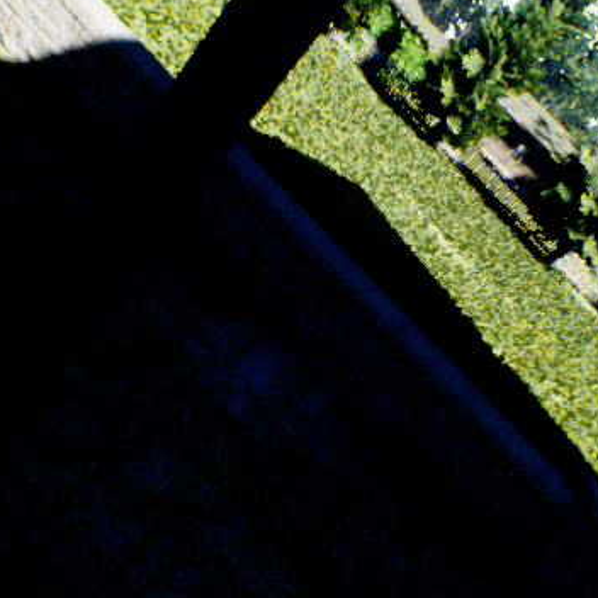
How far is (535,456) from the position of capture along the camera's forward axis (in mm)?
4118

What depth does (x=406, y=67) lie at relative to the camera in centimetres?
3234

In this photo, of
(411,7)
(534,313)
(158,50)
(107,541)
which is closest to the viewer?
(107,541)

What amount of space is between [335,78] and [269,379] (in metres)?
15.2

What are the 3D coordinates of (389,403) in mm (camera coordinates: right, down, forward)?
(738, 827, 4313)

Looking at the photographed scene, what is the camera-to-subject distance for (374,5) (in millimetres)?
22200

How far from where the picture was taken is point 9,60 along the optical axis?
4.59m

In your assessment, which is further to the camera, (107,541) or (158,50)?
(158,50)

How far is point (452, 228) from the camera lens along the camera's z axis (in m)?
13.3

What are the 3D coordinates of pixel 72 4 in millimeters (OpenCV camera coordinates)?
(-1746, -2298, 4305)

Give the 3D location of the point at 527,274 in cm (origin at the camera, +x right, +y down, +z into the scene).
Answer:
(734, -80, 1688)

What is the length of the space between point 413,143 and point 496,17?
6163mm

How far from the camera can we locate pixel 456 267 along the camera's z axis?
10.6 m

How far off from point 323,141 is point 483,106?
13657mm

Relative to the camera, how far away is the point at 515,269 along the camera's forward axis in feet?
51.8

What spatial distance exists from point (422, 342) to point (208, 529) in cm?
213

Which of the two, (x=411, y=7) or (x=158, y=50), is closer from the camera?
(x=158, y=50)

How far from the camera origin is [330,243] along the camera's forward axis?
4.23 m

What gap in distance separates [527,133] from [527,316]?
119 ft

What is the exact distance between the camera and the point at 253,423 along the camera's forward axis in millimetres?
3563

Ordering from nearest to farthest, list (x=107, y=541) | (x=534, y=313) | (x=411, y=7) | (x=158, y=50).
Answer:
(x=107, y=541) → (x=158, y=50) → (x=534, y=313) → (x=411, y=7)

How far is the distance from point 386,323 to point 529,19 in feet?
66.5

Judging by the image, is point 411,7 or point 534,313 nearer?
point 534,313
